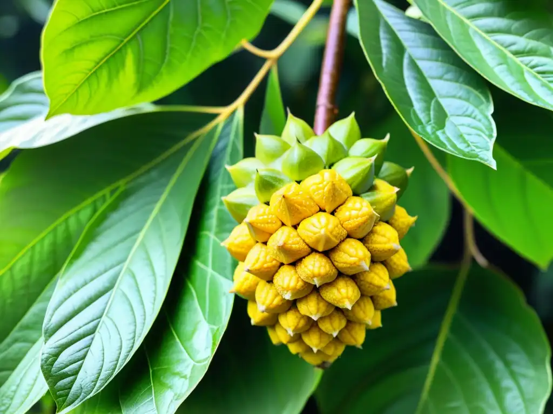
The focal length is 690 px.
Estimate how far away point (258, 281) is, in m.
0.203
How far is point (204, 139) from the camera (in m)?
0.256
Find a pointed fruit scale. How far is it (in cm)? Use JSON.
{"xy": [326, 189], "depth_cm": 19.5}
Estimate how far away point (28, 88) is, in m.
0.254
